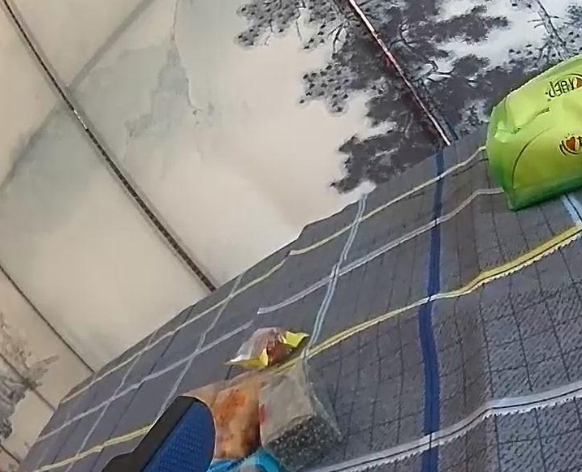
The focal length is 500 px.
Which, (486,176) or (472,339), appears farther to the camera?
(486,176)

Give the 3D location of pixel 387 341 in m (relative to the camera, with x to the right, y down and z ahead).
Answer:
(0.056, 0.063, 0.286)

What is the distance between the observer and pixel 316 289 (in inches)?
17.56

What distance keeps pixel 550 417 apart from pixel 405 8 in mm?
584

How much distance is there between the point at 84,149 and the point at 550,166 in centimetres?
81.4

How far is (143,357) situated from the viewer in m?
0.707

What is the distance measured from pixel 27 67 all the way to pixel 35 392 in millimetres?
1075

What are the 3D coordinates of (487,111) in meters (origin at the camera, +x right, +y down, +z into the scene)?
(0.266, -0.177, 0.639)

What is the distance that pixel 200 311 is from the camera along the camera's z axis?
68.1 cm

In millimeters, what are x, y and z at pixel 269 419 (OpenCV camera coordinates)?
(-15, 99, 260)

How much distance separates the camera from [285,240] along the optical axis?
0.830 metres

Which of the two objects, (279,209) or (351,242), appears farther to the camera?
(279,209)

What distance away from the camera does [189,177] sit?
32.49 inches

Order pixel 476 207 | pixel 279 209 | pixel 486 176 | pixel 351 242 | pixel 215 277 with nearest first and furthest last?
pixel 476 207 < pixel 486 176 < pixel 351 242 < pixel 279 209 < pixel 215 277

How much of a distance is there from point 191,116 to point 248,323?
40.2cm

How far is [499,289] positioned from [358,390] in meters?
0.098

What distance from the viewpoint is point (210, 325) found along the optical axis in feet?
1.951

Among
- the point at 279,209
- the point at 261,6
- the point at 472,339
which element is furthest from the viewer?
the point at 279,209

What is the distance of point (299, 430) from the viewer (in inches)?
9.50

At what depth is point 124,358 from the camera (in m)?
0.816

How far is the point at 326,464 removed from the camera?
0.239 m

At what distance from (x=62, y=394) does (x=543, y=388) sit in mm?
1489
